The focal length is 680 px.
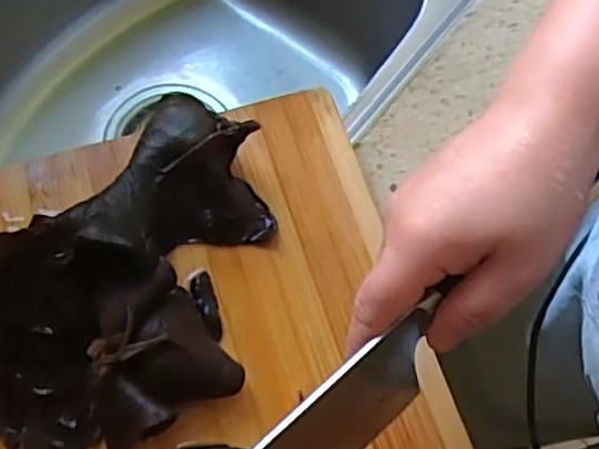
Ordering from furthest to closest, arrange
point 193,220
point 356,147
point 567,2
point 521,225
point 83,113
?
1. point 83,113
2. point 356,147
3. point 193,220
4. point 567,2
5. point 521,225

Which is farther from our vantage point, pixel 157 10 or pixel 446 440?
pixel 157 10

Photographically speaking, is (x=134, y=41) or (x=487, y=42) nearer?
(x=487, y=42)

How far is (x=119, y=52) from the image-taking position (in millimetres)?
732

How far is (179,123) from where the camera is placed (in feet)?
1.322

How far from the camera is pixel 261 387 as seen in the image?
0.377 m

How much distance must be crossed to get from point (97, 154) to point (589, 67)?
0.284 meters

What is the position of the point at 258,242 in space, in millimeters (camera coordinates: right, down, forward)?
(-25, 10, 406)

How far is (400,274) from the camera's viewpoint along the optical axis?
0.901ft

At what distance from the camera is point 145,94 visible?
737mm

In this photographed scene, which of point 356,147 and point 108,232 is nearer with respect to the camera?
point 108,232

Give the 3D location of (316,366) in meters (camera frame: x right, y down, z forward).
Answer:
(0.009, 0.080, 0.384)

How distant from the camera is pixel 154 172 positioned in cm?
39.1

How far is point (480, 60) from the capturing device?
49.3cm

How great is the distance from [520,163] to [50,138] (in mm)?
554

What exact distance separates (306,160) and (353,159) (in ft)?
0.108

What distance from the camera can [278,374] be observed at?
38.0 centimetres

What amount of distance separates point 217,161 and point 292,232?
0.204 ft

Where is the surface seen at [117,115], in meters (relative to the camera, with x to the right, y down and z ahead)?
(-0.199, -0.119, 0.731)

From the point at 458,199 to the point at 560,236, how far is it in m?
0.042

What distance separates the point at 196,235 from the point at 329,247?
8.0cm

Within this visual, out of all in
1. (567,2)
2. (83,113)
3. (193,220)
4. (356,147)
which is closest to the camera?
(567,2)

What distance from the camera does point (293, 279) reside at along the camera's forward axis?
40.2 cm
